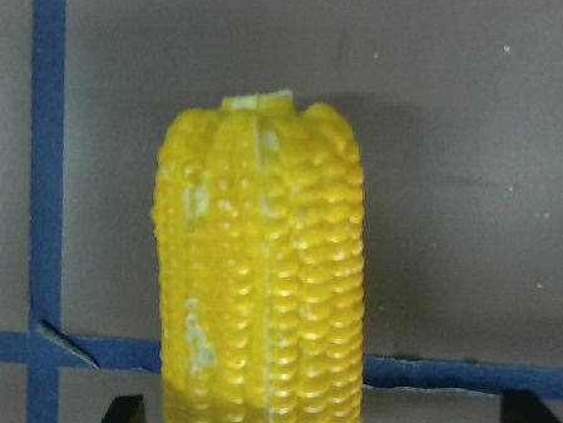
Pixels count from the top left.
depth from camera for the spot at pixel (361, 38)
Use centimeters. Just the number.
16.9
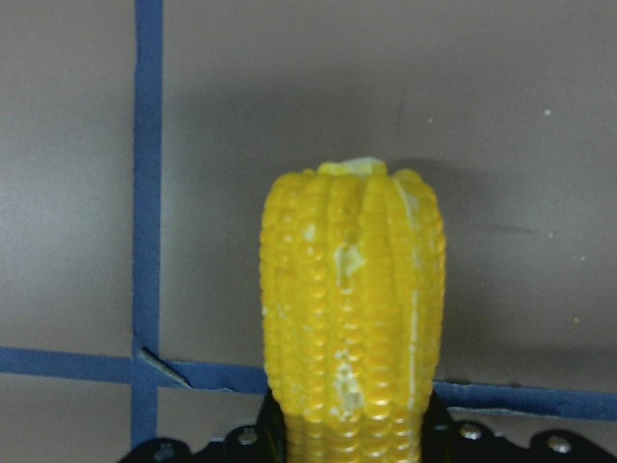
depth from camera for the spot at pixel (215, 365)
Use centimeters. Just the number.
16.2
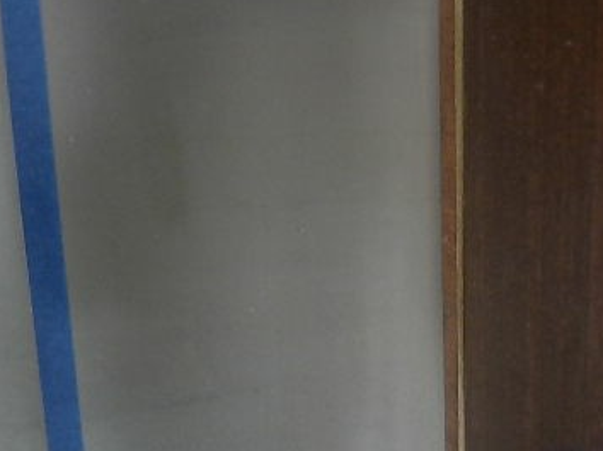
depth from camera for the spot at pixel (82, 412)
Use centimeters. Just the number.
24.5
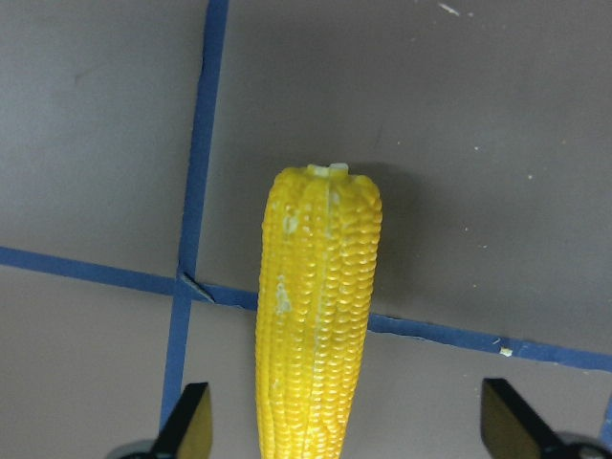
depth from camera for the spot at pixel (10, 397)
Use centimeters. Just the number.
25.5
